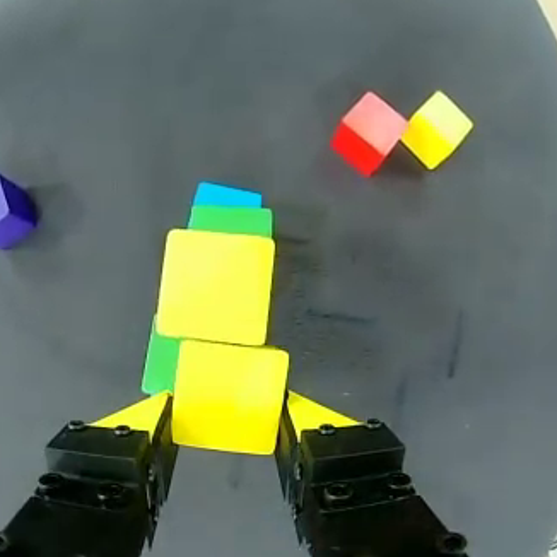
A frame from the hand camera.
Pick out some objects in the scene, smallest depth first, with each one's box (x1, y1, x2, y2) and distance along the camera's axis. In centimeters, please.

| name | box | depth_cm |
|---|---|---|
| green cube | [142, 321, 181, 395] | 12.3 |
| green cube | [188, 205, 273, 237] | 12.7 |
| blue cube | [193, 181, 263, 208] | 16.3 |
| red cube | [331, 92, 408, 176] | 17.2 |

